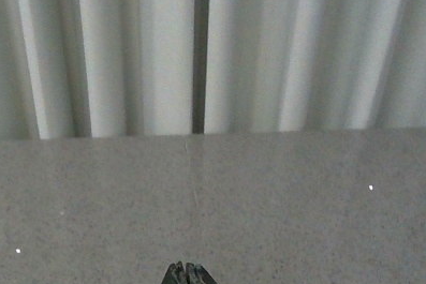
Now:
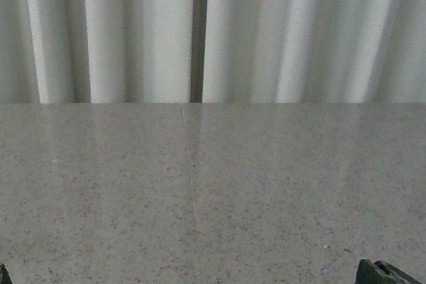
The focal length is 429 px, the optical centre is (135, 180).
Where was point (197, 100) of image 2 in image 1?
[199, 130]
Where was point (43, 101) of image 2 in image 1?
[43, 136]
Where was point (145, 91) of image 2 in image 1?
[146, 121]
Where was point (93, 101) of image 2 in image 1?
[94, 135]
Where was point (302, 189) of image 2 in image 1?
[313, 240]
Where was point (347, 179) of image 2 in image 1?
[357, 226]
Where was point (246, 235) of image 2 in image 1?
out of view
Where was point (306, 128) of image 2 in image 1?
[311, 163]
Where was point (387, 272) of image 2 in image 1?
on the gripper
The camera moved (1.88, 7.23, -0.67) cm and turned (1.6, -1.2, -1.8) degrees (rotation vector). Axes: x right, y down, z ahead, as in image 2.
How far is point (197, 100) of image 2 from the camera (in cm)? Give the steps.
In image 1: (199, 130)
Lens distortion: small
With the camera's turn undone = (199, 130) rotated by (-1.6, 1.2, 1.8) degrees = (209, 144)
Parallax in y = 144 - 100 = 44 px
Pixels from centre = 144 - 180 = -36 px
Depth = (focal length * move down - pixels from centre * move ahead) / parallax = (429 * 7.23 - (-36) * (-0.67)) / 44 = (3101.67 - 24.12) / 44 = 3077.55 / 44 = 69.9 cm
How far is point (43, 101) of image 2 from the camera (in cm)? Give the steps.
In image 1: (43, 136)
Lens distortion: small
With the camera's turn undone = (43, 136) rotated by (-1.6, 1.2, 1.8) degrees = (54, 146)
Parallax in y = 146 - 101 = 45 px
Pixels from centre = 146 - 180 = -34 px
Depth = (focal length * move down - pixels from centre * move ahead) / parallax = (429 * 7.23 - (-34) * (-0.67)) / 45 = (3101.67 - 22.78) / 45 = 3078.89 / 45 = 68.4 cm
